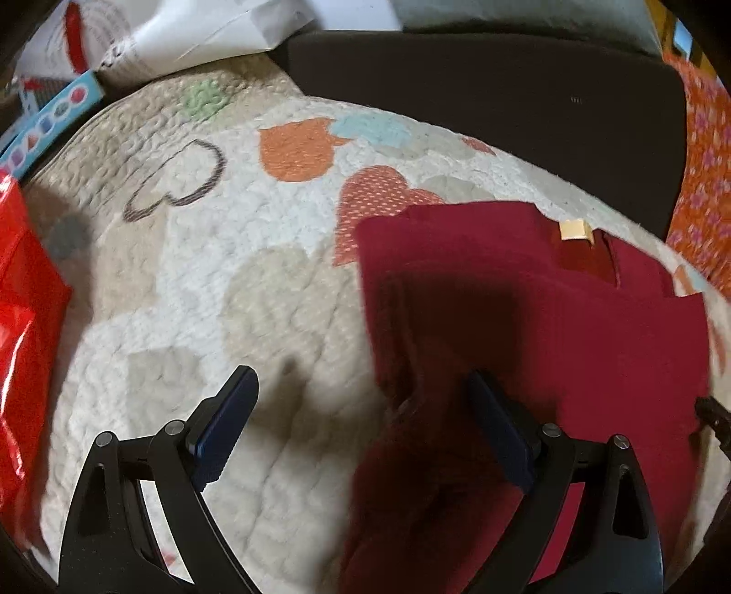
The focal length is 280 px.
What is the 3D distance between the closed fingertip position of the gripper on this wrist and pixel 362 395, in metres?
0.02

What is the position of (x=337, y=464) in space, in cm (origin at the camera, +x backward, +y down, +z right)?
(-12.8, 8.5, -1.3)

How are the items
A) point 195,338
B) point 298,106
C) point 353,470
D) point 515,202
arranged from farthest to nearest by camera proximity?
point 298,106 → point 515,202 → point 195,338 → point 353,470

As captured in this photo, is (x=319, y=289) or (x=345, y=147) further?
(x=345, y=147)

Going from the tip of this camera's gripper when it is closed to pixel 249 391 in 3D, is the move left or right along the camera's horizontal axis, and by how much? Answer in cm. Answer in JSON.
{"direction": "left", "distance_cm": 4.6}

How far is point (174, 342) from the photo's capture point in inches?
5.71

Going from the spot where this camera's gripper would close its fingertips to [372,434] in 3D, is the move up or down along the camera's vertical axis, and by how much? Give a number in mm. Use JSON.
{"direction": "down", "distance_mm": 36}

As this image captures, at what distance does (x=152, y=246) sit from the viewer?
0.17m

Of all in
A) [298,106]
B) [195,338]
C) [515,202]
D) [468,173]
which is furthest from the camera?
[298,106]

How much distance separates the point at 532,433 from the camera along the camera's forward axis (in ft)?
0.21

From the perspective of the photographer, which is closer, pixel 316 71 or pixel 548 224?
pixel 548 224

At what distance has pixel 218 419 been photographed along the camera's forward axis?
7.6 cm

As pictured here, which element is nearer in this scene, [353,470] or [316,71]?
[353,470]

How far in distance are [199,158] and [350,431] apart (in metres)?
0.28

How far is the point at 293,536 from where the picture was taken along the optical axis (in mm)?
105

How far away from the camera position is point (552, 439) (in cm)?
6.2

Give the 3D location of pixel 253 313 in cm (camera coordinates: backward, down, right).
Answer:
(-16.0, 0.7, -6.6)

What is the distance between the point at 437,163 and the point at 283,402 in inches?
9.10

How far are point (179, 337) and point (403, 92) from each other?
1.182 feet

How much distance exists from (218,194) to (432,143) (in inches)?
8.33

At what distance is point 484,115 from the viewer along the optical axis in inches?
10.51

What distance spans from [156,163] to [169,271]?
168mm

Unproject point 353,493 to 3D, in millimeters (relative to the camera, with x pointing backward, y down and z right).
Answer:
(-117, 96, -4)

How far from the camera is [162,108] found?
0.23m

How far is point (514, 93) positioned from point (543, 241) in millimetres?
211

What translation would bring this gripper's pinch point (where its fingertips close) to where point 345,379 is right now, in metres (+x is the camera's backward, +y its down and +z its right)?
(-0.019, 0.008, -0.009)

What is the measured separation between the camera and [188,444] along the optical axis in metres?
0.06
